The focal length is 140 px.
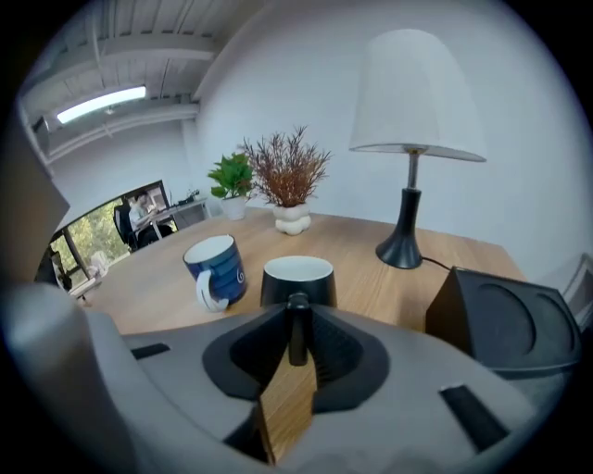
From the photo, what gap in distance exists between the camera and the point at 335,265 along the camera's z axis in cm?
25.9

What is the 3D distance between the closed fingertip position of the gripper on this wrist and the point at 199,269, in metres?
0.123

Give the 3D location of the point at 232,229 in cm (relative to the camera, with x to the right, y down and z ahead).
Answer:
(-25.4, -2.2, 50.9)

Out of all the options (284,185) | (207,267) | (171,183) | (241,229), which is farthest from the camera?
(171,183)

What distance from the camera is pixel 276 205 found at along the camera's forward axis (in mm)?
379

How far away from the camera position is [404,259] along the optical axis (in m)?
0.217

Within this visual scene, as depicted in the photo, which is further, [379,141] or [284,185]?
[284,185]

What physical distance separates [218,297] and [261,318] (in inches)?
5.34

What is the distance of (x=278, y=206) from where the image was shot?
38.1 centimetres

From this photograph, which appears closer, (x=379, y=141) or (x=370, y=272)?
(x=379, y=141)

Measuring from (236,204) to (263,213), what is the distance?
133mm

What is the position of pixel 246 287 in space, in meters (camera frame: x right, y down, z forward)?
(-0.092, 0.093, 0.230)

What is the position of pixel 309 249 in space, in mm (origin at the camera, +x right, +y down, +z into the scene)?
(26, 34, 322)

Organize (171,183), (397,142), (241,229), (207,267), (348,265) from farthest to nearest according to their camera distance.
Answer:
1. (171,183)
2. (241,229)
3. (348,265)
4. (207,267)
5. (397,142)

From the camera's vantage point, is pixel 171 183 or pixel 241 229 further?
pixel 171 183

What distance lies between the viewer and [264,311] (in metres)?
0.089

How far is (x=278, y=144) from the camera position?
364mm

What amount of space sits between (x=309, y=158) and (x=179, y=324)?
0.423 m

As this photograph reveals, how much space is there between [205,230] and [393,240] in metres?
0.649

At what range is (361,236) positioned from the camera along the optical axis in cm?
34.5

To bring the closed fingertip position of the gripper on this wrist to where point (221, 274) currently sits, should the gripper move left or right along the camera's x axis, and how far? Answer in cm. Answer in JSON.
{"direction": "left", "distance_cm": 9.2}

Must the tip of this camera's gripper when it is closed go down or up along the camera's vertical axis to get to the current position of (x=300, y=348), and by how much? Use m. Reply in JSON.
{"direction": "down", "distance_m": 0.042}

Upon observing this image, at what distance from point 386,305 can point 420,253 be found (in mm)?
146

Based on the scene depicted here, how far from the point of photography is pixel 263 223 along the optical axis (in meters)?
0.519

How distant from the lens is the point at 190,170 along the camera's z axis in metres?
2.714

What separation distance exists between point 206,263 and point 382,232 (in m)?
0.396

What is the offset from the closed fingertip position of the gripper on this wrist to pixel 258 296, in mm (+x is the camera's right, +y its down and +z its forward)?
(-56, 47, 103)
